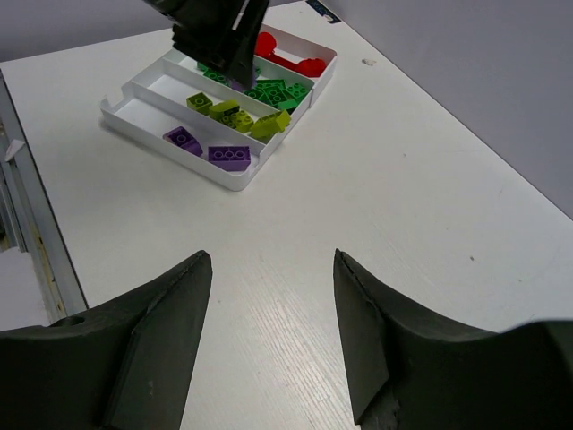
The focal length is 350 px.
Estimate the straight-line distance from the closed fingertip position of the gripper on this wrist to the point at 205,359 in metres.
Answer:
0.30

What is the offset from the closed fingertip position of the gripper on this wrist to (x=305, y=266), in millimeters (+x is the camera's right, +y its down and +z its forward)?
(32, 46, 325)

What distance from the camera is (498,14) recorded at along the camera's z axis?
55.4 centimetres

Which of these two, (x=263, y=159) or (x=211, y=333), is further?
(x=263, y=159)

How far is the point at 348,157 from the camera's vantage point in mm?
592

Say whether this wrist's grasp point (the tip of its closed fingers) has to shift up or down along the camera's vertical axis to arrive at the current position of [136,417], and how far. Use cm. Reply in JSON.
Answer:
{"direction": "down", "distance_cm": 2.9}

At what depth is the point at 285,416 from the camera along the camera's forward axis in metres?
0.38

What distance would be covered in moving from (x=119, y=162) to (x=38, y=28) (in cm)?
35.2

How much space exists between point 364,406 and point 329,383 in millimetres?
337

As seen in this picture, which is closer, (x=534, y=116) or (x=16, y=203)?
(x=16, y=203)

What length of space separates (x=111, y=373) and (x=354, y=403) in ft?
0.24

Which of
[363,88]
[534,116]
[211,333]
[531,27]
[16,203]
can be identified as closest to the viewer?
[211,333]

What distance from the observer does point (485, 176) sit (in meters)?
0.61

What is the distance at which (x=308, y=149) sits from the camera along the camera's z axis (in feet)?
1.94

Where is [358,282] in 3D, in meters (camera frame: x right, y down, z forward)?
(0.022, 0.019, 0.107)

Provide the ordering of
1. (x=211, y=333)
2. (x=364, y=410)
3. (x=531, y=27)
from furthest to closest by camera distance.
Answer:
1. (x=531, y=27)
2. (x=211, y=333)
3. (x=364, y=410)

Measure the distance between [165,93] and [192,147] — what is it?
15.7 cm

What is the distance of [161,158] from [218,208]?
0.426 ft

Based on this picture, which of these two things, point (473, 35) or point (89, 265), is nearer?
point (89, 265)

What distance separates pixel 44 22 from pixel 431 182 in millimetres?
751

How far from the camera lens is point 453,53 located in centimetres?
64.1

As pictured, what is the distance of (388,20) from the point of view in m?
0.73

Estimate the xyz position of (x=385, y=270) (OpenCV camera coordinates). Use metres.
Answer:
(0.137, 0.070, 0.486)

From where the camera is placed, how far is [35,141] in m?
0.53

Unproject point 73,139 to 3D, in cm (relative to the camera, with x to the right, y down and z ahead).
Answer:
(-33.2, -12.6, 54.1)

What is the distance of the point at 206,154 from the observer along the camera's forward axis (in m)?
0.55

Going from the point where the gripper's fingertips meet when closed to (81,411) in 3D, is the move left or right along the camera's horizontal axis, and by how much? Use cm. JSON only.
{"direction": "left", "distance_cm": 3.0}
